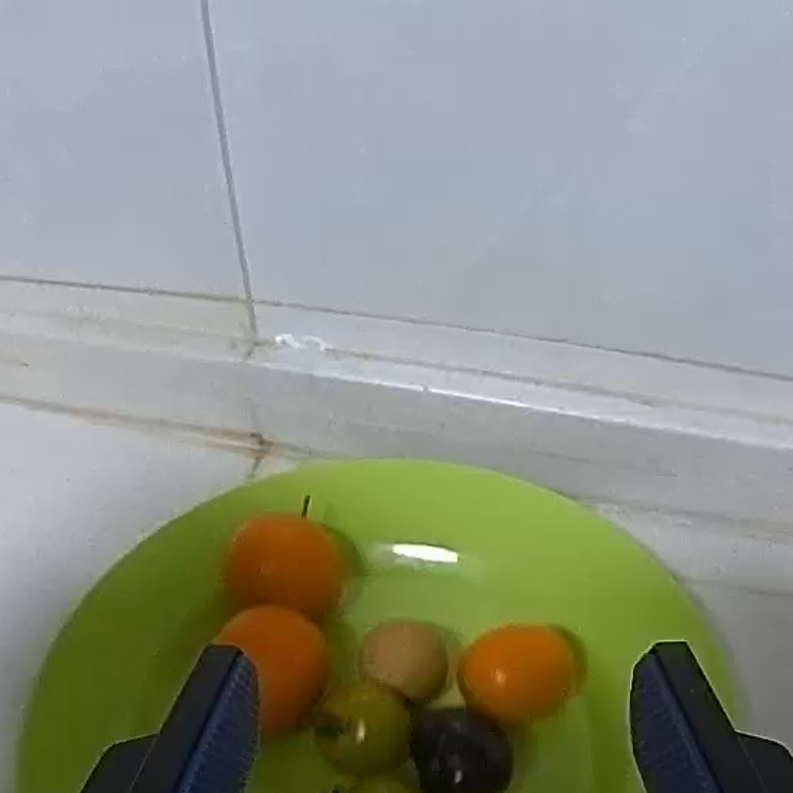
Quick check: is the orange fruit at column 521, row 670 too wide for fingers that open to 0.7 in?
1. Yes 2. No

1.

Which side of the image should the orange fruit at column 521, row 670 move toward to become horizontally centred?
1. left 2. right

1.

